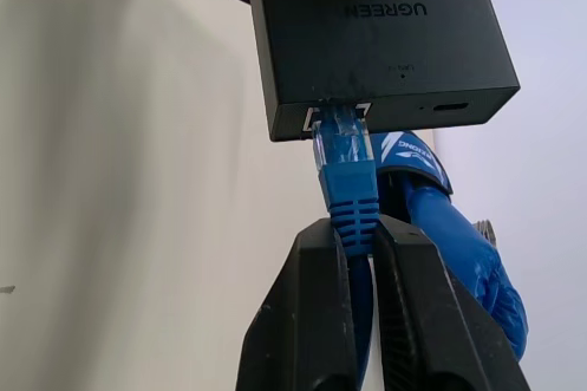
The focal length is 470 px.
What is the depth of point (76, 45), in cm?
19.1
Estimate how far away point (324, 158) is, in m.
0.098
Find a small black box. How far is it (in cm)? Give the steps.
Pixel: (396, 37)
Edge pixels: (257, 41), (497, 20)
Size in the image = √((497 − 257)² + (41 − 20)²) = 241 px
Actual size ≈ 5.9 cm
Distance = focal length × actual size / size in the image = 470 × 5.9 / 241 = 11.5 cm
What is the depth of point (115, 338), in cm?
17.7
